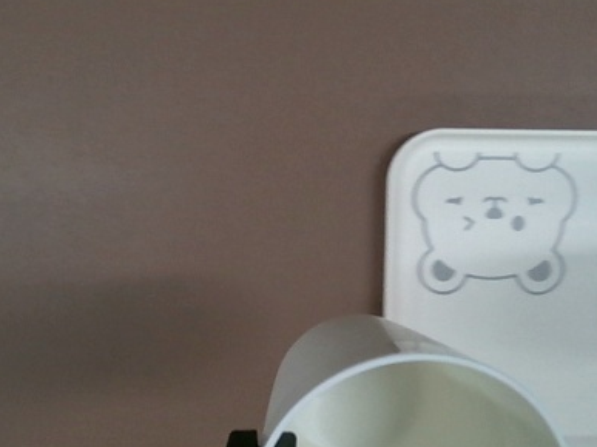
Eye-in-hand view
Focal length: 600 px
If I'm looking through this camera, how far away is point (158, 190)?
38 cm

the depth at point (173, 436)?
39 cm

Of point (415, 412) and point (178, 309), which is a longer way from the camera?
point (178, 309)

